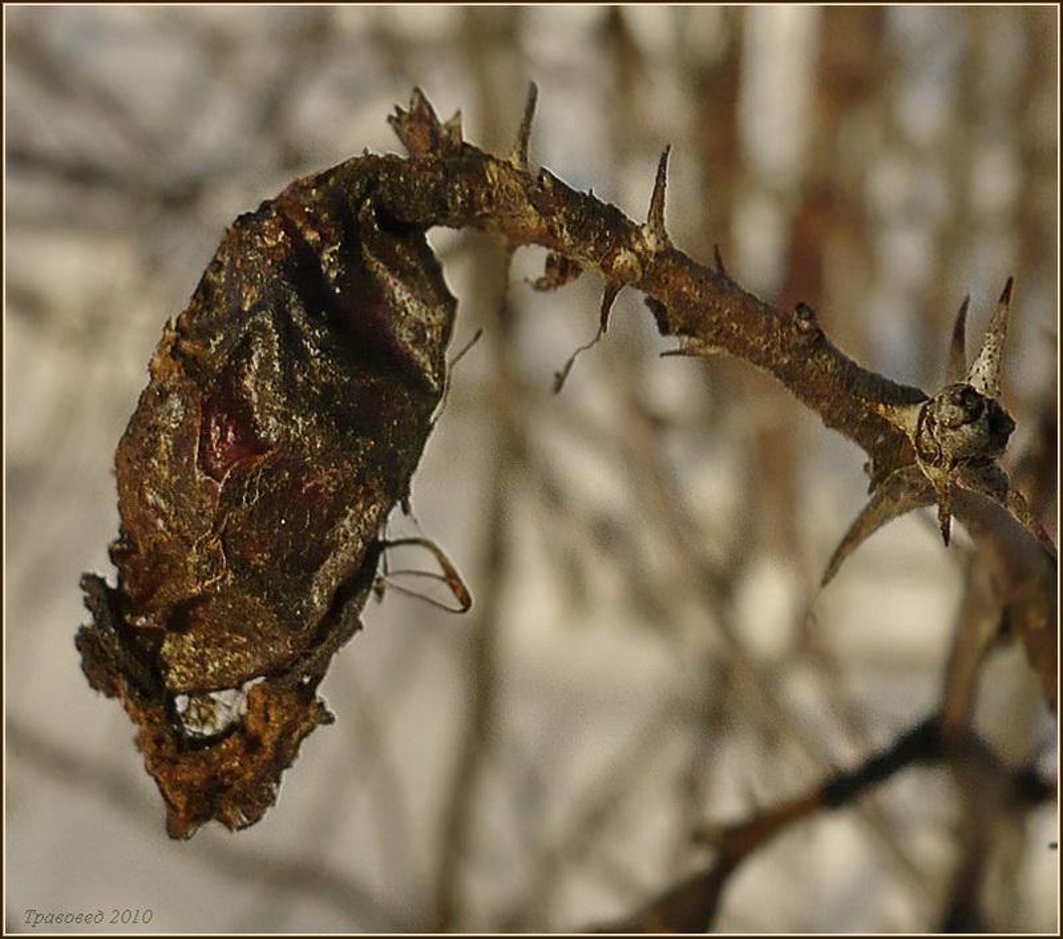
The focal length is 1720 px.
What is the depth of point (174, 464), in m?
0.06
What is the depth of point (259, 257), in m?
0.06
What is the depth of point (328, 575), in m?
0.07
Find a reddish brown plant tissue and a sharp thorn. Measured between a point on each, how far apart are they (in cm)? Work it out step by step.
Reddish brown plant tissue: pixel (263, 490), depth ≈ 6.4 cm
Sharp thorn: pixel (991, 349), depth ≈ 6.1 cm
Offset in the image plane ≈ 2.7 cm
Depth offset = 6.4 - 6.1 = 0.3 cm
Straight-line distance = √(offset in the image plane² + depth offset²) = √(2.7² + 0.3²) = 2.7 cm
